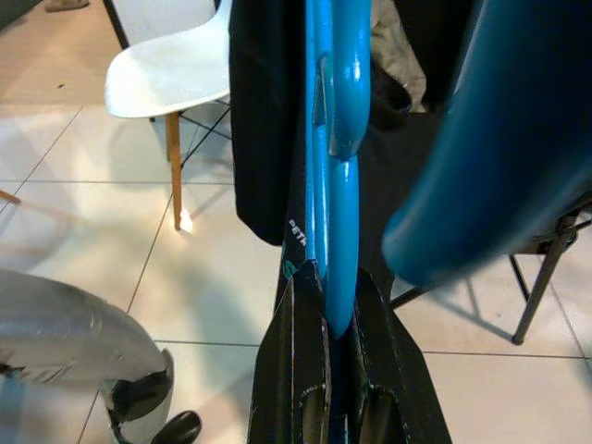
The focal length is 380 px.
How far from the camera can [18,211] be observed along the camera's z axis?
3.783ft

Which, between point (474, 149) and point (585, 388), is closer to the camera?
point (474, 149)

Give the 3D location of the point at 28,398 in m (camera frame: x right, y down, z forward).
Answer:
(-0.596, 0.413, 0.837)

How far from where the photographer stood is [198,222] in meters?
1.091

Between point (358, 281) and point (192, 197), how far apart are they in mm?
1125

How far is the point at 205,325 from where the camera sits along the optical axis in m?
0.889

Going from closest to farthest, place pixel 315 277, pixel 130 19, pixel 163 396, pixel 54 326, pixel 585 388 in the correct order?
1. pixel 315 277
2. pixel 54 326
3. pixel 163 396
4. pixel 585 388
5. pixel 130 19

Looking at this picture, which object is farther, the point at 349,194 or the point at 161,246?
the point at 161,246

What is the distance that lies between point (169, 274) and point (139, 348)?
0.522 meters

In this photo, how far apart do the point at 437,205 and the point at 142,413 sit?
1.893ft

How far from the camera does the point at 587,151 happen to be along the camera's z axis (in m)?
0.054

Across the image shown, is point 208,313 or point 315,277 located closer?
point 315,277

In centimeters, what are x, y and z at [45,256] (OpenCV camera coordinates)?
(-69.0, 11.8, 103.6)

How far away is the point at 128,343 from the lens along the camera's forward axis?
0.456 m

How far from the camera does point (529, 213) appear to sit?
0.220 feet

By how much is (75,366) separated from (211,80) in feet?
2.147

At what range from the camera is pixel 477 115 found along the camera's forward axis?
0.201 ft

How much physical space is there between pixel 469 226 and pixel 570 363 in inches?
38.16

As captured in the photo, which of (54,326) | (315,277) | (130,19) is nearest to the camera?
(315,277)

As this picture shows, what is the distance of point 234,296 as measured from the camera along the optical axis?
92.6 centimetres

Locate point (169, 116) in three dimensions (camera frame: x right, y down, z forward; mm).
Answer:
(-301, -237, 904)

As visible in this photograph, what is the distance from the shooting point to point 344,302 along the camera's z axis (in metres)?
0.072

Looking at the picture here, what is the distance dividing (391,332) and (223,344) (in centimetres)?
85.7
